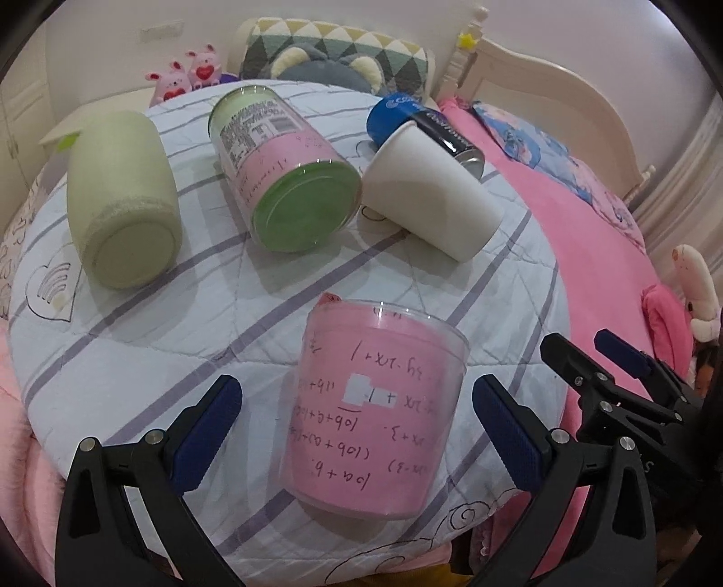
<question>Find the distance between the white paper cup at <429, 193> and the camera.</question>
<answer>Roughly 15.5 cm from the viewpoint.</answer>
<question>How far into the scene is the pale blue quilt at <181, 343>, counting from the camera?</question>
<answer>Maybe 11.7 cm.</answer>
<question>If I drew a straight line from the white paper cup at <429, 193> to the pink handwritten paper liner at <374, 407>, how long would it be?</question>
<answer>About 12.8 cm, straight-line.</answer>
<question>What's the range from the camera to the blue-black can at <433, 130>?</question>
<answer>Estimated at 19.6 cm.</answer>
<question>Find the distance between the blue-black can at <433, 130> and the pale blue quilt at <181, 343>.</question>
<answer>Estimated: 23.5 cm.</answer>
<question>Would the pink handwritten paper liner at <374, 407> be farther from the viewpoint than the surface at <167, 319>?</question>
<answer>no</answer>
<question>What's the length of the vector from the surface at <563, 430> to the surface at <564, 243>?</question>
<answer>It comes to 75.2 cm.</answer>
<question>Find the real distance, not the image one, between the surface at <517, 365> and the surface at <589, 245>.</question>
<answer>Just about 84.1 cm.</answer>
